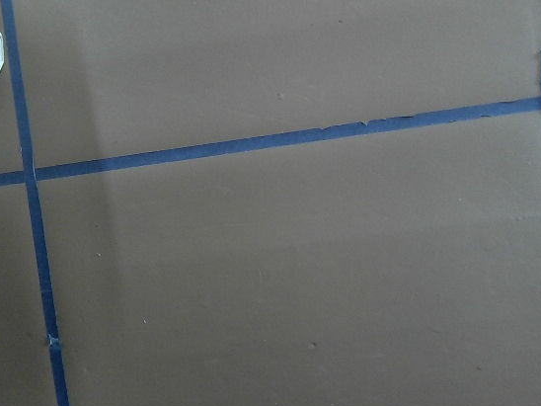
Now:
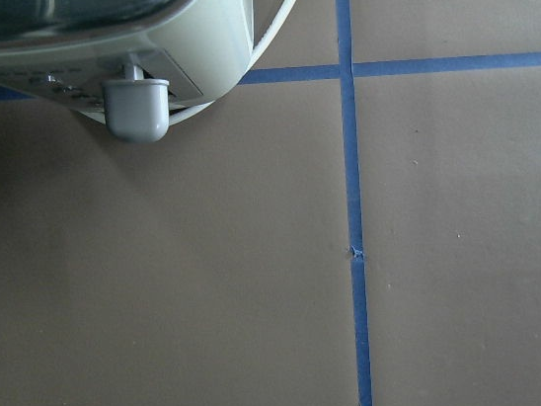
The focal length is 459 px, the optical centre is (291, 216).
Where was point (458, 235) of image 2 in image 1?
[144, 320]
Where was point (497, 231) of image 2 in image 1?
[180, 315]
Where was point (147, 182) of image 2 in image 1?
out of view
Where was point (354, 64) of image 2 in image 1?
[37, 169]
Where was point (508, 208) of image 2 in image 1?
[189, 293]
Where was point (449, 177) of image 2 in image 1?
[131, 266]
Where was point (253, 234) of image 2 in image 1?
out of view
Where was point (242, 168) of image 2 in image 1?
out of view
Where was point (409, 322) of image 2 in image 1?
[106, 404]
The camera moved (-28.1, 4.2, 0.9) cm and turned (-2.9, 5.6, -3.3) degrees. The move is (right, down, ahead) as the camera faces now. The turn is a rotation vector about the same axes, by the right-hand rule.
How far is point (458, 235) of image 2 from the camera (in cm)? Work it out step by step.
Same point in image 1: (144, 320)
Lens distortion: small
Corrected for the turn = (144, 320) rotated by (2.9, -5.6, 3.3) degrees = (89, 289)
Shift in x = 89 - 458 = -369 px
Pixels from centre = 89 - 291 = -202 px
Depth = (focal length * move right - pixels from centre * move ahead) / shift = (459 * (-28.1) - (-202) * 0.9) / (-369) = (-12897.9 - (-181.8)) / (-369) = -12716.1 / (-369) = 34.5 cm
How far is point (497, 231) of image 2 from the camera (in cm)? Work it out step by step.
Same point in image 1: (180, 315)
Lens distortion: small
Corrected for the turn = (180, 315) rotated by (2.9, -5.6, 3.3) degrees = (127, 286)
Shift in x = 127 - 497 = -370 px
Pixels from centre = 127 - 291 = -164 px
Depth = (focal length * move right - pixels from centre * move ahead) / shift = (459 * (-28.1) - (-164) * 0.9) / (-370) = (-12897.9 - (-147.6)) / (-370) = -12750.3 / (-370) = 34.5 cm
